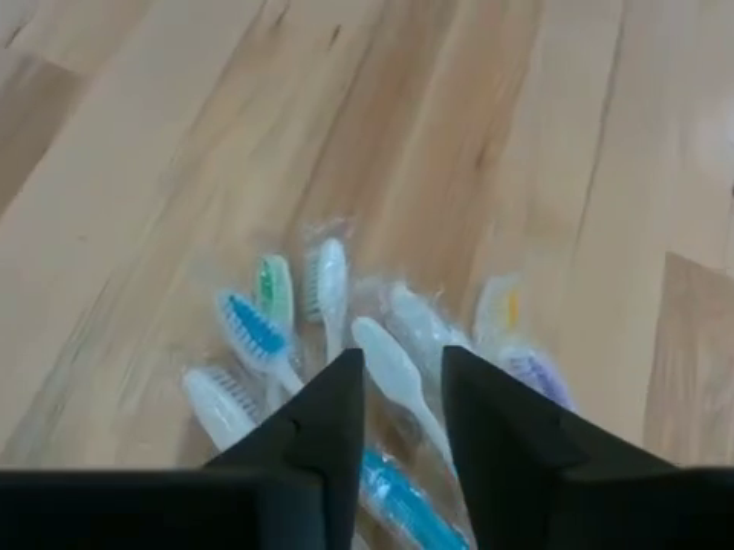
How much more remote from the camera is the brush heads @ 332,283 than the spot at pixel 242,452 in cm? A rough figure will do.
12 centimeters

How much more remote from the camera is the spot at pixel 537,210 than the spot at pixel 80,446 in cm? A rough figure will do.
6 centimeters

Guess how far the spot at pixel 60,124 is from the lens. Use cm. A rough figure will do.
19 centimeters

